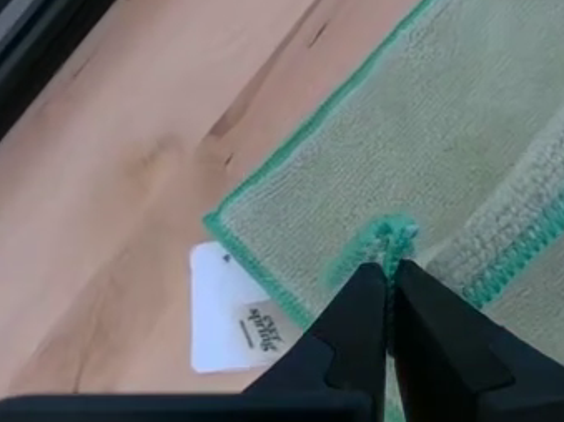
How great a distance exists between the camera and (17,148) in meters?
0.274

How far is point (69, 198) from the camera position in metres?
0.255

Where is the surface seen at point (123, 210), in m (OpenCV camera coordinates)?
(-0.068, -0.001, 0.243)

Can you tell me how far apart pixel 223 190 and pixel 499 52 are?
0.403ft

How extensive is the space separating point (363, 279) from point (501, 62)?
14.1 centimetres

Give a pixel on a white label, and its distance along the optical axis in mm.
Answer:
(233, 324), 211 mm

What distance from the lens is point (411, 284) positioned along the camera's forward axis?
0.091m

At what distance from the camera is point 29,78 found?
0.888 feet

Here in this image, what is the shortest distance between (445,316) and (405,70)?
15.3 cm

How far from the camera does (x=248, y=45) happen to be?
0.787 feet

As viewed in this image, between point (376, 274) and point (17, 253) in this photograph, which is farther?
point (17, 253)

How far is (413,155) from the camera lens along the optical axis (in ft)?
0.659

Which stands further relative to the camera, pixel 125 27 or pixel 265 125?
pixel 125 27

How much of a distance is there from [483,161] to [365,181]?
45 mm

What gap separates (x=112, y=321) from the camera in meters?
0.231

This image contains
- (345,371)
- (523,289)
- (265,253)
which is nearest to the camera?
(345,371)

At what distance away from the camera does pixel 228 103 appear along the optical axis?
0.236 m

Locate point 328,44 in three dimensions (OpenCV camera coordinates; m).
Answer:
(0.020, -0.071, 0.226)
